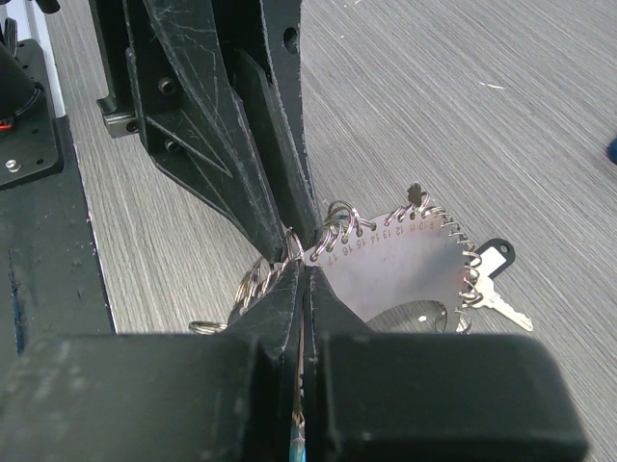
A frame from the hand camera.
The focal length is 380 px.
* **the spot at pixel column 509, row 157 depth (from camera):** 12.2 inches
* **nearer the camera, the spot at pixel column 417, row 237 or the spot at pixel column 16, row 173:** the spot at pixel column 417, row 237
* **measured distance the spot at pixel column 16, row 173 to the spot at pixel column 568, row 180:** 17.8 inches
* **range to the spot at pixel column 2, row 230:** 11.7 inches
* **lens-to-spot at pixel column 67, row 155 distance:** 13.1 inches
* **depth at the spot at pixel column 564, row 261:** 10.3 inches
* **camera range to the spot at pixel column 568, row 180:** 11.6 inches
